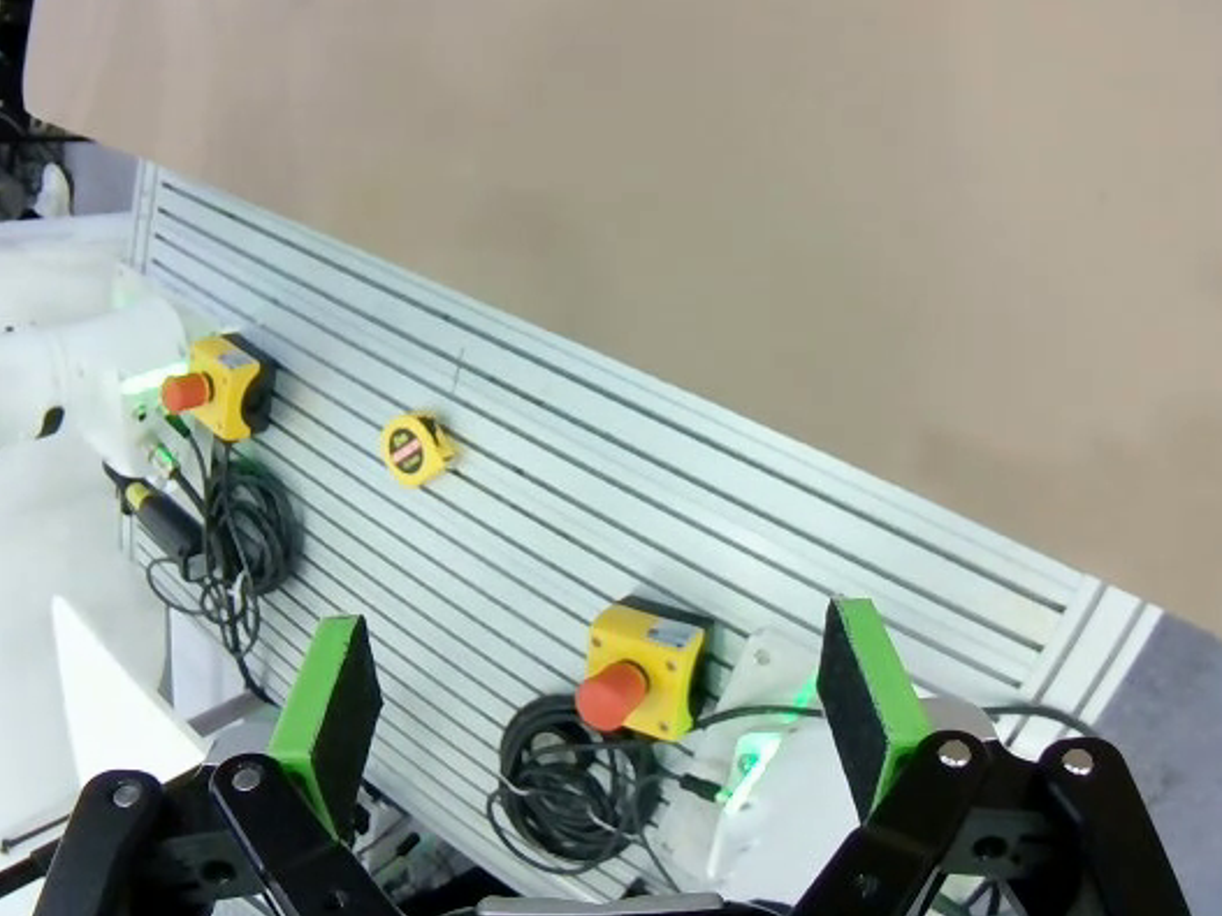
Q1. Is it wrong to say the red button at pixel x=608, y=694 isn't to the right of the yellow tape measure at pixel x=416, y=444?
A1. yes

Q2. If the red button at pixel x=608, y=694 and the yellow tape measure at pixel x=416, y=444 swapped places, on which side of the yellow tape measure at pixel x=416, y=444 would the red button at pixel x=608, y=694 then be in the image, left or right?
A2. left

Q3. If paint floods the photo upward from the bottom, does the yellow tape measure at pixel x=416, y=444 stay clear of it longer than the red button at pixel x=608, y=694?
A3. yes

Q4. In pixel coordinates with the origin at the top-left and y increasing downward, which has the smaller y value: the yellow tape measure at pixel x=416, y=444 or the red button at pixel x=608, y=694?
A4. the yellow tape measure

